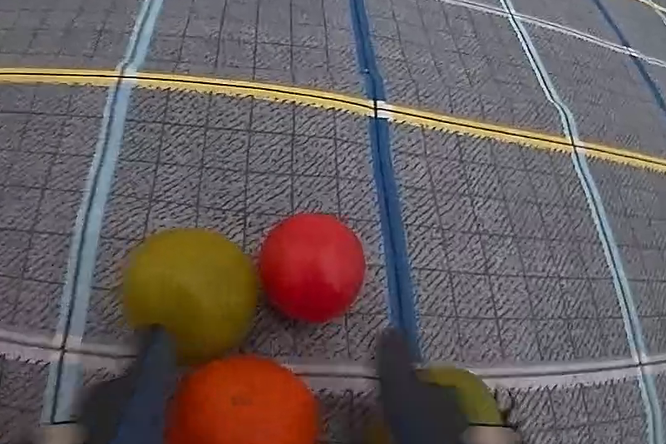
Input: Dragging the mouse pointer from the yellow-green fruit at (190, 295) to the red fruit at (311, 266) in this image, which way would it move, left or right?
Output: Right.
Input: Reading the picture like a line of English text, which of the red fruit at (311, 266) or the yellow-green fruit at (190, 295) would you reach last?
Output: The red fruit.
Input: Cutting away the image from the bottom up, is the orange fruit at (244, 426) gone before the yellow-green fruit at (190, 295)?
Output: Yes.
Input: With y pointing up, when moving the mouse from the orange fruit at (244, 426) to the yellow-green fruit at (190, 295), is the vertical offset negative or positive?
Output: Positive.
